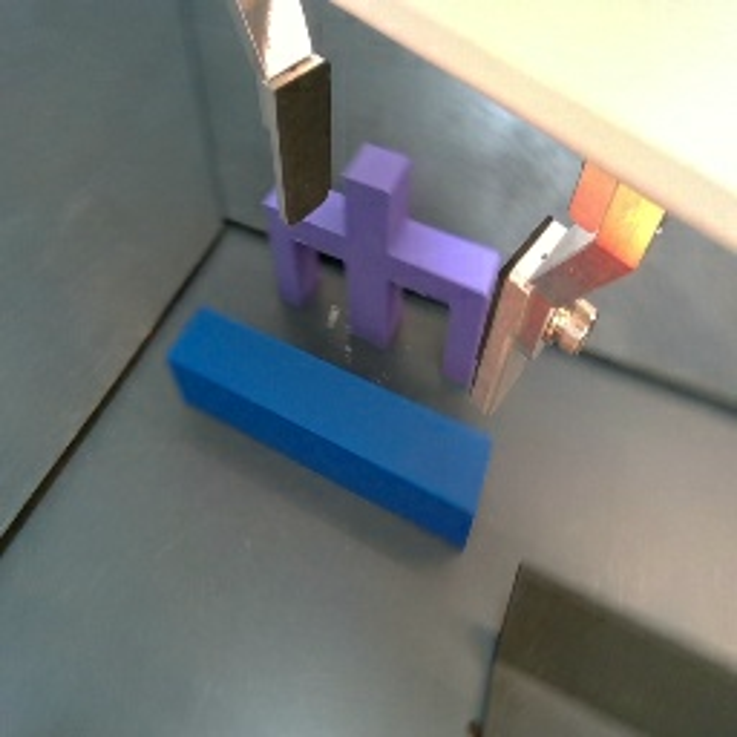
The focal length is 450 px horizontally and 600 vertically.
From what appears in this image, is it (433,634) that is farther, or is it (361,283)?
(361,283)

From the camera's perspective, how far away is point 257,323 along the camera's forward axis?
1.135 feet

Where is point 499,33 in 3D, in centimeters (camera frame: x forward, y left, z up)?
(6.4, -2.0, 3.7)

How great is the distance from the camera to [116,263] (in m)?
0.33

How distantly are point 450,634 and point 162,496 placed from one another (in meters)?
0.18

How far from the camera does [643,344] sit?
30.5 centimetres

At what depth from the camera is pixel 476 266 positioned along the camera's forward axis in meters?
0.27

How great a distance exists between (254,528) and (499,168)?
24.8cm

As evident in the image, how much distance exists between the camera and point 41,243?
0.29 metres

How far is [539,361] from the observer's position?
1.058ft

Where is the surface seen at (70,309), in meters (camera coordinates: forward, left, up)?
(0.300, 0.194, 0.031)

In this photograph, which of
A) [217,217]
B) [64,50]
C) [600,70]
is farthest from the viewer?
[217,217]

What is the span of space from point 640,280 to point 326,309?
22.0 centimetres

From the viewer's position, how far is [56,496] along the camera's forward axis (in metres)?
0.28

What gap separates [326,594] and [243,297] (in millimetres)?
191

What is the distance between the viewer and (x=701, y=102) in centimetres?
5.5

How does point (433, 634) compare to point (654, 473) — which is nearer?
point (433, 634)

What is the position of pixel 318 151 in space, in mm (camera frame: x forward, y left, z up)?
(177, 16, 65)

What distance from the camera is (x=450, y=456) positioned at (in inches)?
9.68

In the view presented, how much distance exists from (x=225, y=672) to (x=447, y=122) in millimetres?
303

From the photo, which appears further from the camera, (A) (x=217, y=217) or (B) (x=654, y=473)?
(A) (x=217, y=217)

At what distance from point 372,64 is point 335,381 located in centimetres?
19.8

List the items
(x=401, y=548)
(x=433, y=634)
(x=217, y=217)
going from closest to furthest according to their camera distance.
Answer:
(x=433, y=634)
(x=401, y=548)
(x=217, y=217)
